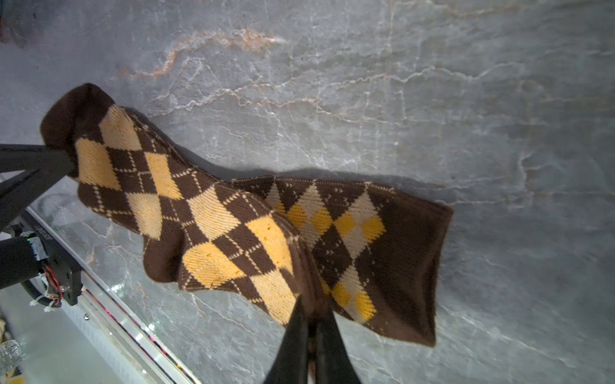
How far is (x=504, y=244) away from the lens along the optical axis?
0.10m

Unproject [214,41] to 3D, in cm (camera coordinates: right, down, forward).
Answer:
(-6.1, -8.8, 13.9)

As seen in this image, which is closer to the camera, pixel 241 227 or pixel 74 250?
pixel 241 227

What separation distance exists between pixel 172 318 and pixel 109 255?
11.3cm

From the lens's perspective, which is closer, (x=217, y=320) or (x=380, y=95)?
(x=380, y=95)

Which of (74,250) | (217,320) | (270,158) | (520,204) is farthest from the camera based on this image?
(74,250)

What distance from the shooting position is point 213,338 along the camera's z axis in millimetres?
196

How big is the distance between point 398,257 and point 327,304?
4.4 centimetres

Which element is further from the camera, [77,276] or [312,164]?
[77,276]

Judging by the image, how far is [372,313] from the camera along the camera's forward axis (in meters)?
0.12

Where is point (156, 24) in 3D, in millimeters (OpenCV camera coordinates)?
(-112, -111, 157)

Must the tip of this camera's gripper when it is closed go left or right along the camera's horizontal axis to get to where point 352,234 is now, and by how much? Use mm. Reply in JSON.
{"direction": "right", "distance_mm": 23}

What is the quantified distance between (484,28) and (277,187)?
11.7 centimetres

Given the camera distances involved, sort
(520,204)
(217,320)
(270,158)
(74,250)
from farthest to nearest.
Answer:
(74,250)
(217,320)
(270,158)
(520,204)

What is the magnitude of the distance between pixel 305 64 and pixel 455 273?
126 mm

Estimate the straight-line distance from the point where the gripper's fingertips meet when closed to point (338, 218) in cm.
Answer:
4.4

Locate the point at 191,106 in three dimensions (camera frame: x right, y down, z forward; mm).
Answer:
(-86, -55, 157)

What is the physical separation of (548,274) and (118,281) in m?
0.37

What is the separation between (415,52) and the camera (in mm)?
96

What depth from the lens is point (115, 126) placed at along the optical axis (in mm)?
184

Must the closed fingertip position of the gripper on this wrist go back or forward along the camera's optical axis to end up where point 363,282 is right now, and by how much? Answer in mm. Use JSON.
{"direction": "forward", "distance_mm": 21}

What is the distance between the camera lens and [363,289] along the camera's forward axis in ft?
0.38

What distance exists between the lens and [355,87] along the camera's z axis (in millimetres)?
109

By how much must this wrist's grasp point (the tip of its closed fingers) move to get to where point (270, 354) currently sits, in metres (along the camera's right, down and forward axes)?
(-0.031, 0.071, 0.073)

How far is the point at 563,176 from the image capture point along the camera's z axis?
3.30 inches

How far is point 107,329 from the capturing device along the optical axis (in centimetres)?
28.9

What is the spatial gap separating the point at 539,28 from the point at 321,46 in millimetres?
86
